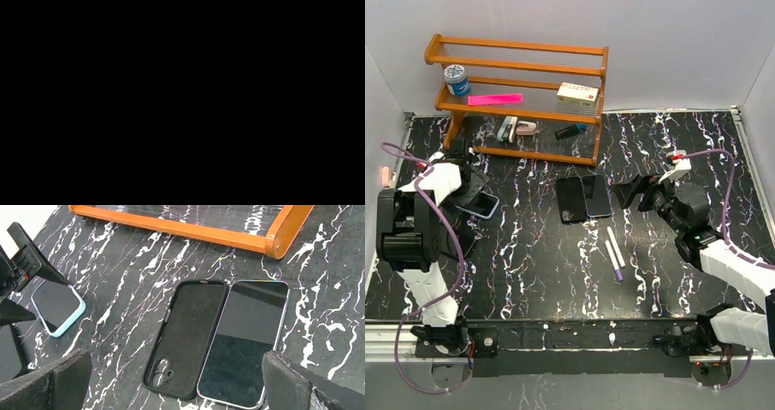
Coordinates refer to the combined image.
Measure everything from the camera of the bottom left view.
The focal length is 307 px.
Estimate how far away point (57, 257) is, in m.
0.629
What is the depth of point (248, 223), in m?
0.416
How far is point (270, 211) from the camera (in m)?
0.406
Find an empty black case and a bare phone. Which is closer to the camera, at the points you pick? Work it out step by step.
Empty black case: pixel (184, 340), depth ≈ 37.0 cm
Bare phone: pixel (245, 342), depth ≈ 32.8 cm
Compare the depths: 32.8 < 37.0
Closer: bare phone
